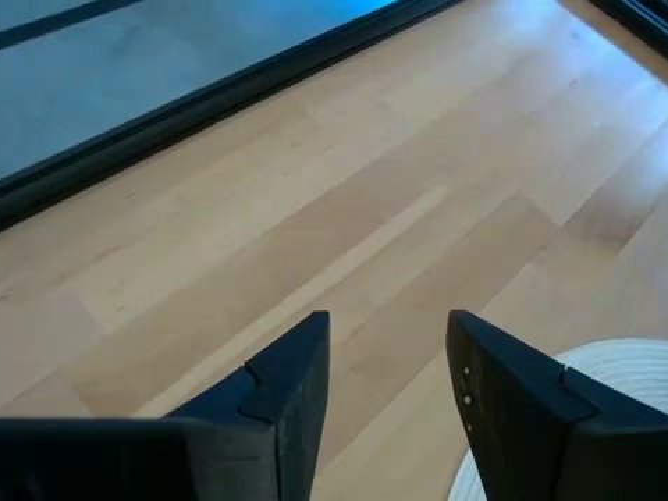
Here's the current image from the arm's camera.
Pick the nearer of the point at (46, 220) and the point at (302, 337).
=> The point at (302, 337).
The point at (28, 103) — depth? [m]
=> Roughly 1.361 metres.
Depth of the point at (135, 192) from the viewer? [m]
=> Roughly 0.317 metres.
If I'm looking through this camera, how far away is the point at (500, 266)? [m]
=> Roughly 0.340 metres.
